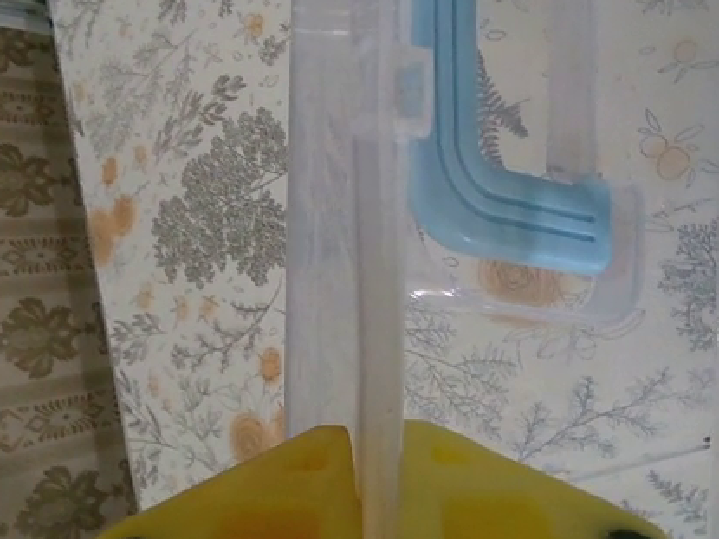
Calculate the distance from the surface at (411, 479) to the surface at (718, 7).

~9.3 inches

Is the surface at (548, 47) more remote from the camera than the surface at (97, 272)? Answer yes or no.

No

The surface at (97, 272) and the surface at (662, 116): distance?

~17.2 inches

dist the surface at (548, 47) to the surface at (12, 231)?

~19.3 inches

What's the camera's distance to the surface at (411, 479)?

~3.0 inches

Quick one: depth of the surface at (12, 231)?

~23.0 inches

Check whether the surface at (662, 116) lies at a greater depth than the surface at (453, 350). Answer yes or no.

No

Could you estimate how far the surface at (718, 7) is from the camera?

~9.3 inches

